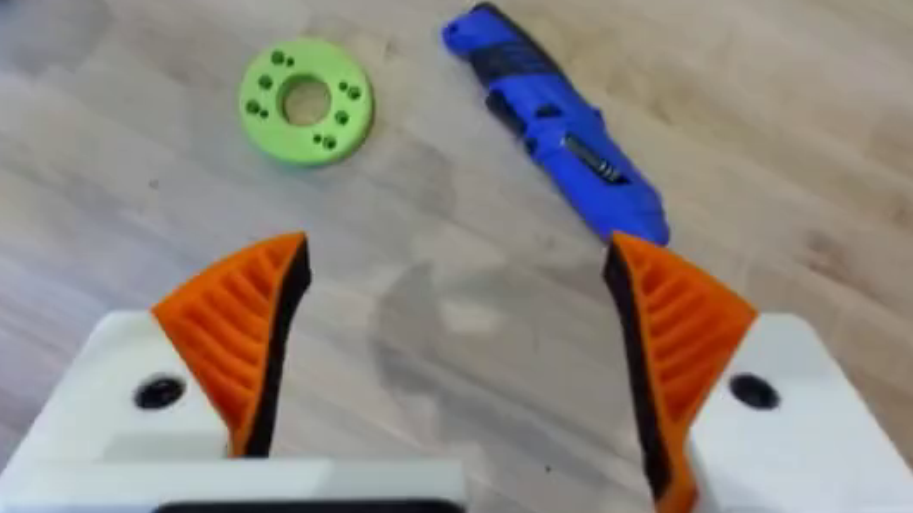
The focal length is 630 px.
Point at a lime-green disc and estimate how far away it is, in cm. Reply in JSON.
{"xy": [309, 97], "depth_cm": 44.8}
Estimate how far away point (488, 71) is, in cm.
42.2
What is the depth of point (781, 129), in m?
0.45
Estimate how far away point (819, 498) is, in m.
0.11
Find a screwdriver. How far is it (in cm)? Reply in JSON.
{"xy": [555, 124], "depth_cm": 41.1}
